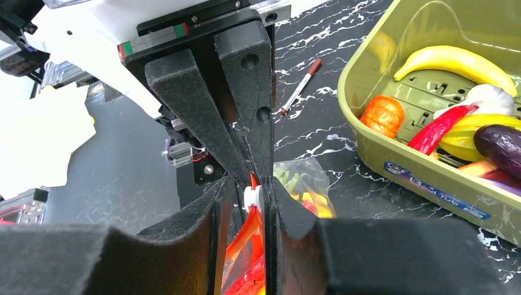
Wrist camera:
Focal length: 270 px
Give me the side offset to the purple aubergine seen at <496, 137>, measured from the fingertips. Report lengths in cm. 27.7 cm right, approximately.
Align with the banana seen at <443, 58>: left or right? Right.
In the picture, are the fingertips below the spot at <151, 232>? No.
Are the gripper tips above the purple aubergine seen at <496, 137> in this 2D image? No.
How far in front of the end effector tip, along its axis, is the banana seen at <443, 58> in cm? Close to 29.0 cm.
